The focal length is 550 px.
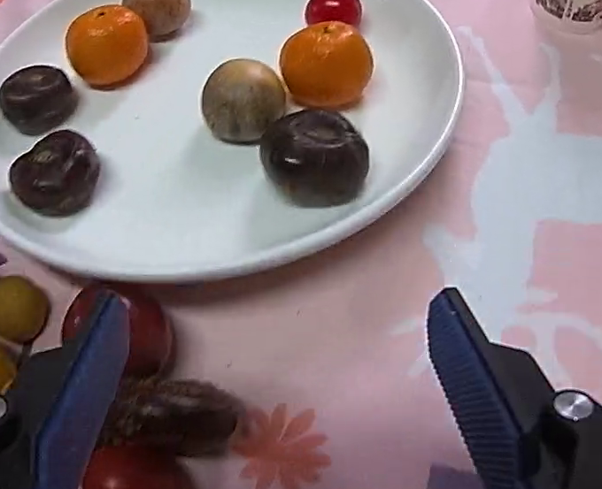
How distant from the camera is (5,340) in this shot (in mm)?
196

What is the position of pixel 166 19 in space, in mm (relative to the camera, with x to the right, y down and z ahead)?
(-78, -129, 287)

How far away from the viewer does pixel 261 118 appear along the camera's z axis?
23.6 centimetres

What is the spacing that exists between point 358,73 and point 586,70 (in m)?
0.144

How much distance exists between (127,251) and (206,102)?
0.079m

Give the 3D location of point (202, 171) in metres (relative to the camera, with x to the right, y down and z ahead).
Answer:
(-0.045, -0.033, 0.243)

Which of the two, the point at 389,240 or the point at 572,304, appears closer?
the point at 572,304

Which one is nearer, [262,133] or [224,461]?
[224,461]

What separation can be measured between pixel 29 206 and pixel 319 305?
130 millimetres

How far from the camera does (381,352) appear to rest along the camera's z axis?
0.195 meters

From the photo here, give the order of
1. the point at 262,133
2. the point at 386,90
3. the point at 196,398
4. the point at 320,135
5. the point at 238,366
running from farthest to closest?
the point at 386,90 → the point at 262,133 → the point at 320,135 → the point at 238,366 → the point at 196,398

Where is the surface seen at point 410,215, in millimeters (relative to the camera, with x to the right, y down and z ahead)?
(46, -12, 228)

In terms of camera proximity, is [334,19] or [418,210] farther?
[334,19]

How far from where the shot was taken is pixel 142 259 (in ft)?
0.702

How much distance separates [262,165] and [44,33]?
17.2cm

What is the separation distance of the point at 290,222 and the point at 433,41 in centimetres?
12.3

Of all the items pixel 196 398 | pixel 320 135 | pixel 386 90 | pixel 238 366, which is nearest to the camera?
pixel 196 398

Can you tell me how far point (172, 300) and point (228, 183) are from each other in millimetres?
59

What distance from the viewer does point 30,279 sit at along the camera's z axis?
216 millimetres

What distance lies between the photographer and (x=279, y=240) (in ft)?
0.708

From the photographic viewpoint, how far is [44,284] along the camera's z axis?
0.215m

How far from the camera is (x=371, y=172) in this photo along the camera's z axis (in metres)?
0.230

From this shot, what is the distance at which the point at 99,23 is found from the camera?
25.6cm
